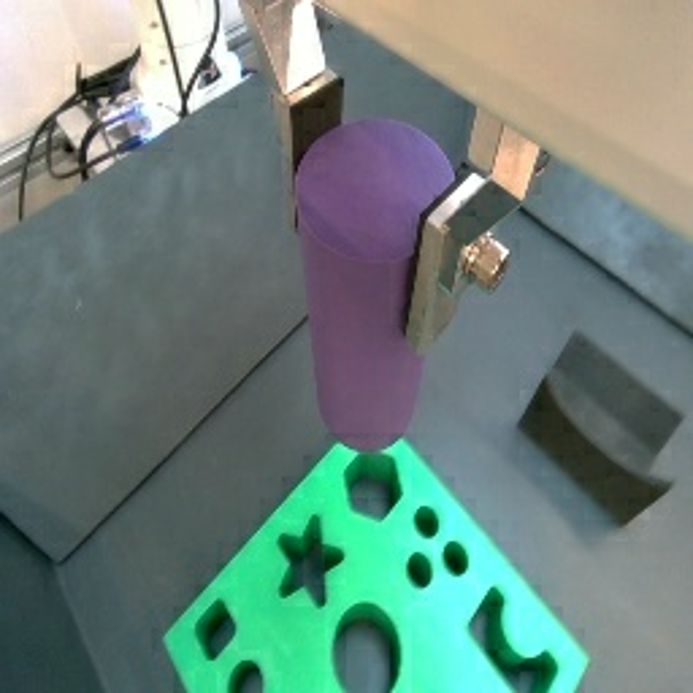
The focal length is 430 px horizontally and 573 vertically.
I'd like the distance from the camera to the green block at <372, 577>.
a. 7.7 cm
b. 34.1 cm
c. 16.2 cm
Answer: b. 34.1 cm
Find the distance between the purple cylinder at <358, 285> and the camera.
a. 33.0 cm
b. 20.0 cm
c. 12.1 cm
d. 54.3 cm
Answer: c. 12.1 cm
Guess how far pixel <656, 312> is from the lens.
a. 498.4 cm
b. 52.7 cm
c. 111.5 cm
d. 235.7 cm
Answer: b. 52.7 cm
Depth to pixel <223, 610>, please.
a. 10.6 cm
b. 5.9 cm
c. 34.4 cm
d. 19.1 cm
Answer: c. 34.4 cm
